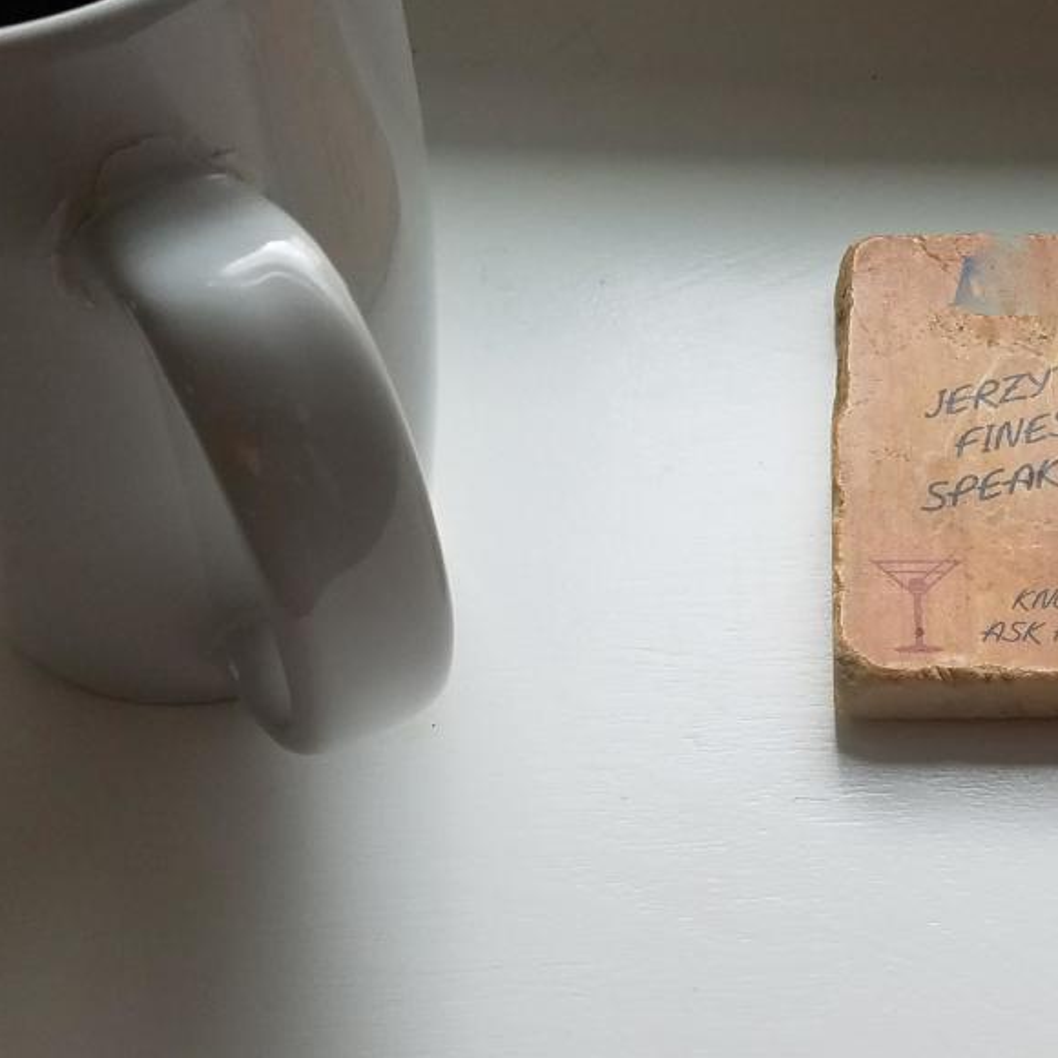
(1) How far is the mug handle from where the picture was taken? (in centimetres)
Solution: 34.5 cm.
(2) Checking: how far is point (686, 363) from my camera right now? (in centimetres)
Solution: 49.0 cm.
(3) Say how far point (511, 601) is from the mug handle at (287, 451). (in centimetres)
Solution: 11.6 cm.
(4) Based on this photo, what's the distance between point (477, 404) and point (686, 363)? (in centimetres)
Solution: 3.6 cm.
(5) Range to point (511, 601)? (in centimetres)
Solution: 45.7 cm.
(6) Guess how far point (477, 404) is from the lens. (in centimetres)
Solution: 48.7 cm.
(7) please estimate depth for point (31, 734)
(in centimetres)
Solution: 44.0 cm.
